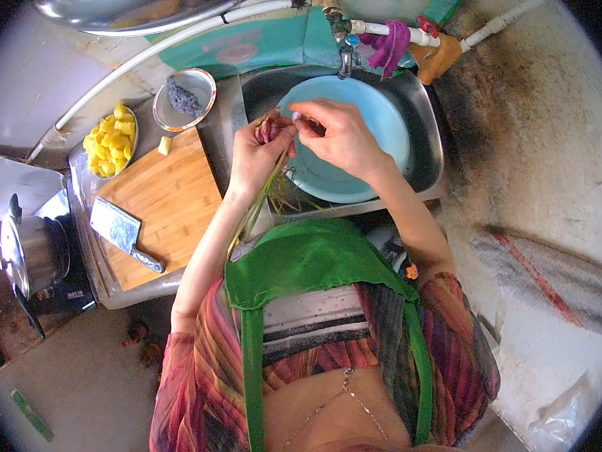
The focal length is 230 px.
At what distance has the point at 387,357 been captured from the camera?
0.556 feet

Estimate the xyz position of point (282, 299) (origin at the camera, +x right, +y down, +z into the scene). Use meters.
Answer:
(-0.018, 0.071, 0.215)

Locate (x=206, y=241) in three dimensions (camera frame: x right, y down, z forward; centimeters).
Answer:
(-12.5, 2.1, 28.7)

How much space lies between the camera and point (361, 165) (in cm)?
25.6

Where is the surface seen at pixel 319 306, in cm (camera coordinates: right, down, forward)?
(1.8, 7.7, 21.2)

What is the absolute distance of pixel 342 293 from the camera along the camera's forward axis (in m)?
0.213

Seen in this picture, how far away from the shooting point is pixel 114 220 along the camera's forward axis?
443mm

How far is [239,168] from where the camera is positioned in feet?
0.866

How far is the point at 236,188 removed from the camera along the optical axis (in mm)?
267

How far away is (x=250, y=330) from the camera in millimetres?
191

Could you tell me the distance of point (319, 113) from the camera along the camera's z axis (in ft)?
0.759

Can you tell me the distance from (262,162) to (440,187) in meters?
0.479

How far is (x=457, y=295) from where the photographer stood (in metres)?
0.240

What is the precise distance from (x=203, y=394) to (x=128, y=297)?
552mm
